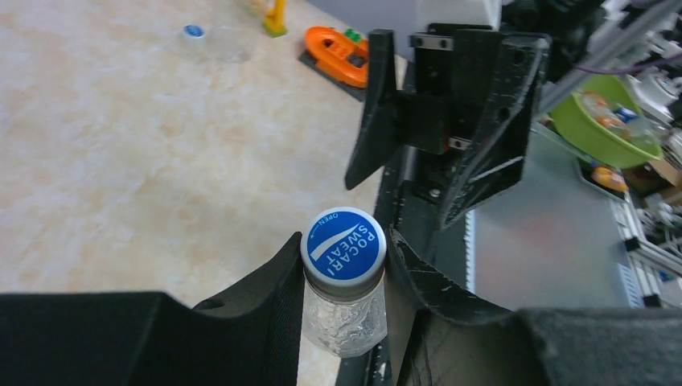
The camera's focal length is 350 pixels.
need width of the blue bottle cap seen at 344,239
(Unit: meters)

About 0.028 m, judging by the image.

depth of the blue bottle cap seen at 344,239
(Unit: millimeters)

The camera is 122 mm from the blue bottle cap seen at 344,239.

